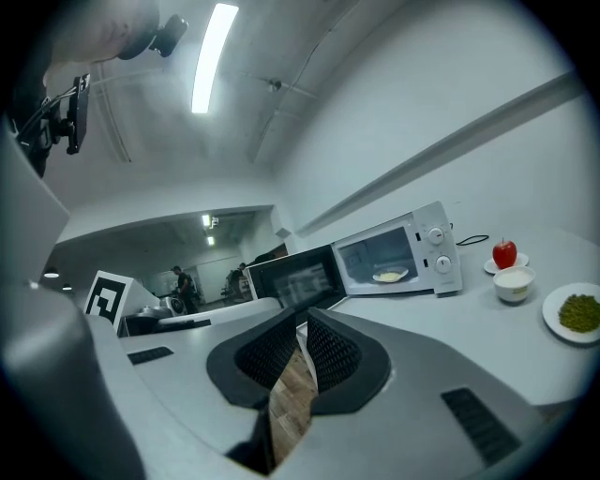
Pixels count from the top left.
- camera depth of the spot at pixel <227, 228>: 449 centimetres
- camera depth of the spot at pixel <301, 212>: 236 centimetres
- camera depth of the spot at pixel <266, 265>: 43 centimetres
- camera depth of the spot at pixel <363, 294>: 55 centimetres
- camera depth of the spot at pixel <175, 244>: 359 centimetres
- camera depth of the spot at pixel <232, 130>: 192 centimetres
